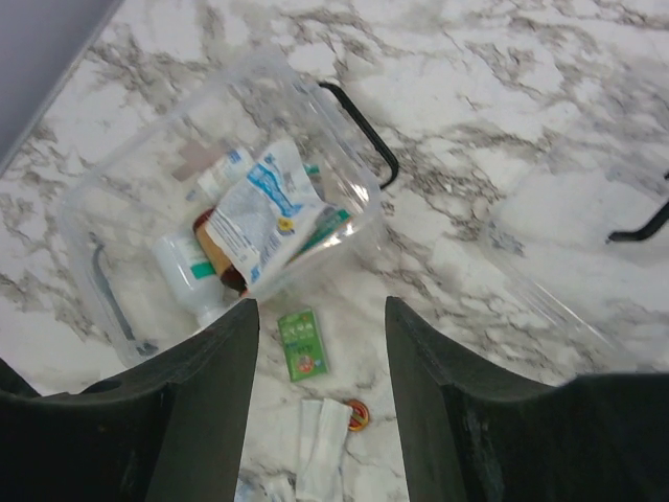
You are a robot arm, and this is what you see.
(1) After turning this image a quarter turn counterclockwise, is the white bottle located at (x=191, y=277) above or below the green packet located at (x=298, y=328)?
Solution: Below.
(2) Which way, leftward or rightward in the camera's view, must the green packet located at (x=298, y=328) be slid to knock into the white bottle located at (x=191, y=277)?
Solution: Leftward.
